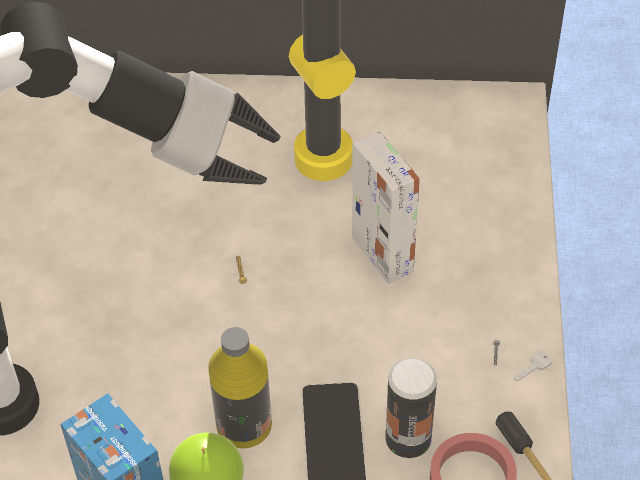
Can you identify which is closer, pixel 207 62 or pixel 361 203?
pixel 361 203

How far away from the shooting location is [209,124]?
1393 mm

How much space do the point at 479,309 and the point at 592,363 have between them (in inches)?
36.14

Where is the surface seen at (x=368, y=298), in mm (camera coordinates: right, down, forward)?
(61, 73, 1728)

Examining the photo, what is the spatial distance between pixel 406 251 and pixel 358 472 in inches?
11.58

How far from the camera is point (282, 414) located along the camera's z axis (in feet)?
5.328

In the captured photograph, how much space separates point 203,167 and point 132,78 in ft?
0.378

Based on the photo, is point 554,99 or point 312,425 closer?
point 312,425

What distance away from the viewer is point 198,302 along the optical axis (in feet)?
5.668

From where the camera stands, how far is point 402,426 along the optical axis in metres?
1.530

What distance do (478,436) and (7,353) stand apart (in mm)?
540

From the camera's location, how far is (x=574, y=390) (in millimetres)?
2532

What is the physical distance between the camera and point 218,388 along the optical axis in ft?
4.955

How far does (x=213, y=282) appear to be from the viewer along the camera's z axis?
1.747 meters

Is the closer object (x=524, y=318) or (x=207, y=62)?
(x=524, y=318)

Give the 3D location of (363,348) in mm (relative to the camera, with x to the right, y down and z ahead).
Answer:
(53, 132, 1681)

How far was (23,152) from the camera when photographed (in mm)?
1891
